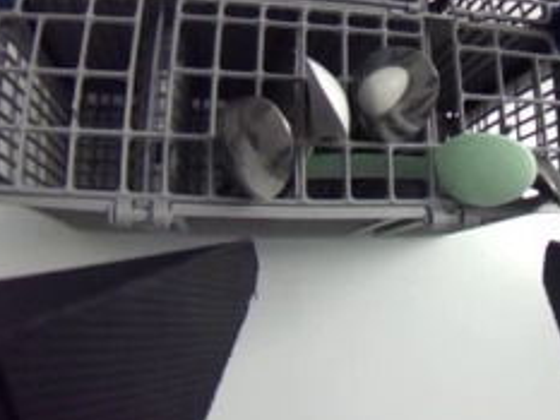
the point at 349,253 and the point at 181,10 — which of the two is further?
the point at 349,253

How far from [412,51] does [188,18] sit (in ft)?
0.246

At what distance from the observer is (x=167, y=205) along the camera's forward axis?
16.5cm

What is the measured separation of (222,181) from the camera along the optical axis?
0.171 meters

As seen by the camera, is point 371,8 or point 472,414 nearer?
point 371,8

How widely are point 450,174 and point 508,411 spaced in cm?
19.7

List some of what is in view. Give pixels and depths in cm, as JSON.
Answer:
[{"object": "green utensil", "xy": [481, 169], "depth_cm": 15.7}]

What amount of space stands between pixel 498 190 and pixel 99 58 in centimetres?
14.5

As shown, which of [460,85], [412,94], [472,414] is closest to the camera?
[412,94]

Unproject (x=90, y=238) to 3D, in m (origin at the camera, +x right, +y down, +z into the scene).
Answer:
(-0.100, 0.018, 0.276)

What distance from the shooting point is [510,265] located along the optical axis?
0.986ft

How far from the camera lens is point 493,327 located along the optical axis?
0.965 feet

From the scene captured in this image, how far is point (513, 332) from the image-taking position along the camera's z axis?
295 mm

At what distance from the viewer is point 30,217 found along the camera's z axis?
273mm

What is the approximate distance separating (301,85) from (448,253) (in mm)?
170

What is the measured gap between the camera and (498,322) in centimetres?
29.5

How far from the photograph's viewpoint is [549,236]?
1.004 ft

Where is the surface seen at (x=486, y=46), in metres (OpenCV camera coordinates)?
(0.077, -0.061, 0.188)
